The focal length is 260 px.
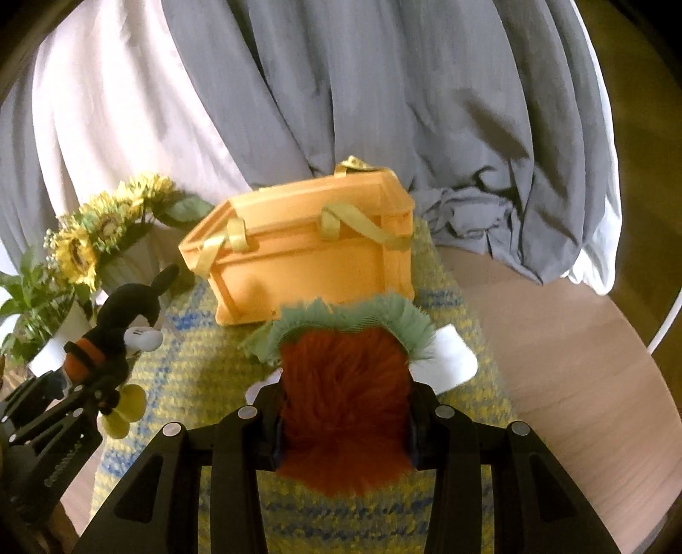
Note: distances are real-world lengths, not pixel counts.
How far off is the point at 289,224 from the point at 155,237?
0.276 metres

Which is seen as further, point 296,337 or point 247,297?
point 247,297

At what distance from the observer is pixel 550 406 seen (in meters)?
0.193

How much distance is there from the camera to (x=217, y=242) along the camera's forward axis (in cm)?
26.5

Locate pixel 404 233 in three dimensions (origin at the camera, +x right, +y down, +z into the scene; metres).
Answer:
(0.064, -0.063, 0.269)

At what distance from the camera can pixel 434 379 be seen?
246mm

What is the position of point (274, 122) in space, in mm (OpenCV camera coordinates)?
(-108, -260, 328)

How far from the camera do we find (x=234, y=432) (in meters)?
0.064

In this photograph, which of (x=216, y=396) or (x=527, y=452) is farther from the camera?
(x=216, y=396)

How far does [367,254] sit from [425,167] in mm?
287

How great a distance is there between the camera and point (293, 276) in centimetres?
31.8

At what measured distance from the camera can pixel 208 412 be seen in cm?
24.7

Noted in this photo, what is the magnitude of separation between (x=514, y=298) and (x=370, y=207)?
0.902 feet

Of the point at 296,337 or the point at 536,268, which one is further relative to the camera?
the point at 536,268

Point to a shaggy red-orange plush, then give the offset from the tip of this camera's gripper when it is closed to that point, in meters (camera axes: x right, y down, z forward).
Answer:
[345, 396], offset (-0.001, -0.004, -0.052)

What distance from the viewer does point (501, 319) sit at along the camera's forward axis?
0.305 meters

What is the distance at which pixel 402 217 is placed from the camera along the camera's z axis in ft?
0.856

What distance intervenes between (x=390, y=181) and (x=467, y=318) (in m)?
0.216
